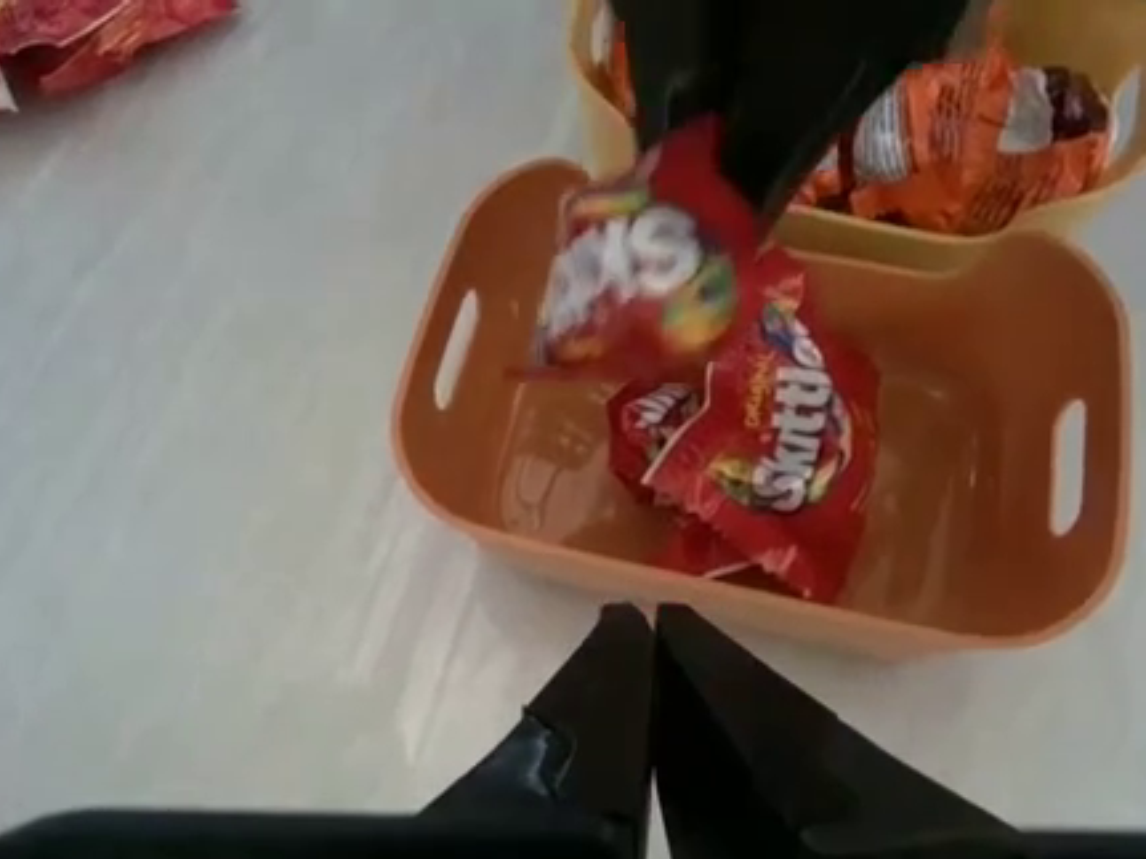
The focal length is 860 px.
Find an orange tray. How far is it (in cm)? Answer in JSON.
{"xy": [998, 347], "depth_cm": 22.2}
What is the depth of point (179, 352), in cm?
27.8
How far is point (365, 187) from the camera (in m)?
0.297
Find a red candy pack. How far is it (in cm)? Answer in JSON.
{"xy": [767, 464], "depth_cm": 20.4}
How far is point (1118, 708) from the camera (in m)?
0.214
